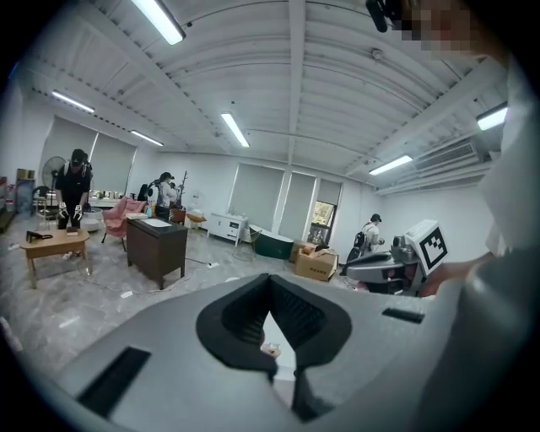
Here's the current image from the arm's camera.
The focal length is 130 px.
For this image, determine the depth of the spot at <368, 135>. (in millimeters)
1830 mm
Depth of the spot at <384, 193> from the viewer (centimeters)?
330.2 cm
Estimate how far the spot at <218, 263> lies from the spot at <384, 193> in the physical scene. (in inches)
202.2 in
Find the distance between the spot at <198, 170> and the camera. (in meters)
4.238 m
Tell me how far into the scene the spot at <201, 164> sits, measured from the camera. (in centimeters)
423.9 cm
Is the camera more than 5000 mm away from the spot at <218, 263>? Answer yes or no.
no
